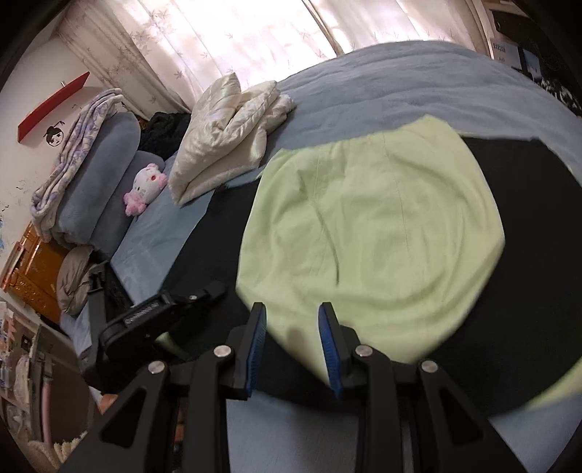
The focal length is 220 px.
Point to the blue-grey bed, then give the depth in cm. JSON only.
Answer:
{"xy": [382, 84], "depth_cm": 38.0}

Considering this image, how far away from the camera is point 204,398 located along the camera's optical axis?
0.052 meters

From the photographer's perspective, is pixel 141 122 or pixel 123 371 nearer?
pixel 123 371

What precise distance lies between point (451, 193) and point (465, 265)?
0.236 ft

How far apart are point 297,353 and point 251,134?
389 millimetres

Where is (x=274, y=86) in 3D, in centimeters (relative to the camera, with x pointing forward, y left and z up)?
(43.4, 4.2, 39.8)

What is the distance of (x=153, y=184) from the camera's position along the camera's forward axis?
27.26 inches

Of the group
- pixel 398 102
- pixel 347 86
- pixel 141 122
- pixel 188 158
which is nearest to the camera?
pixel 398 102

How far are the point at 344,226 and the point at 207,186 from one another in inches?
14.25

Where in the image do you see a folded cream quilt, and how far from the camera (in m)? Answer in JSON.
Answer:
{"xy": [226, 146], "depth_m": 0.361}

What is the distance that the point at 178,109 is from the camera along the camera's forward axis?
1.130 m

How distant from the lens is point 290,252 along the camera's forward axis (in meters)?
0.212

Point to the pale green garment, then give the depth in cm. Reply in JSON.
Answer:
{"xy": [367, 233], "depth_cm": 18.6}

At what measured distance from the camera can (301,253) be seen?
0.206 meters

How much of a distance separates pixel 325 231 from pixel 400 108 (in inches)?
11.53

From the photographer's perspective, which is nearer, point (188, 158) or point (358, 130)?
point (358, 130)

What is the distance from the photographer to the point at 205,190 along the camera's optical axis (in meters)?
0.460

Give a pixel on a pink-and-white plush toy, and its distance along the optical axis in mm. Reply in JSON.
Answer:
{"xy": [146, 187], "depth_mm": 684}

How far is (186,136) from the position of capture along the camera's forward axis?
448mm

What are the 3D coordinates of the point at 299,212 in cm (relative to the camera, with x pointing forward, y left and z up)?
(23.3, -0.8, 4.0)

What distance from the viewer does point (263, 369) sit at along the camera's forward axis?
165 millimetres

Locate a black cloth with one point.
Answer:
(527,291)
